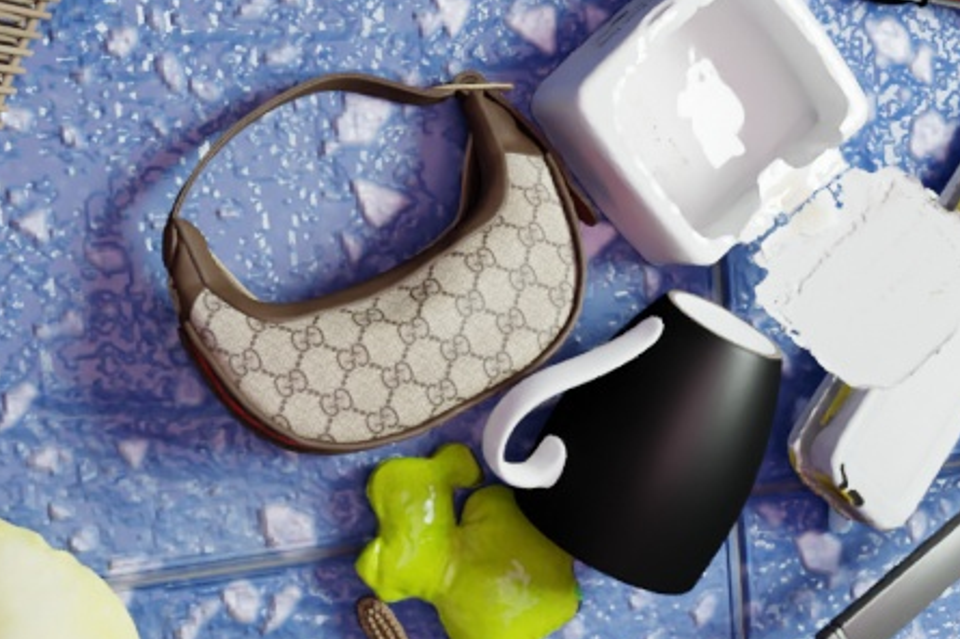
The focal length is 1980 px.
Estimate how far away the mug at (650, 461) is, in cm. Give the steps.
Endpoints: (719, 306), (562, 551)
Physical size ≈ 11.3 cm
Size in pixels = √((719 − 562)² + (551 − 306)²) = 291 px
Depth = focal length × physical size / size in pixels = 1980 × 11.3 / 291 = 76.9 cm
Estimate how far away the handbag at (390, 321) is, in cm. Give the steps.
Endpoints: (161, 258), (586, 258)
Physical size ≈ 16.2 cm
Size in pixels = 586 − 161 = 425 px
Depth = focal length × physical size / size in pixels = 1980 × 16.2 / 425 = 75.5 cm
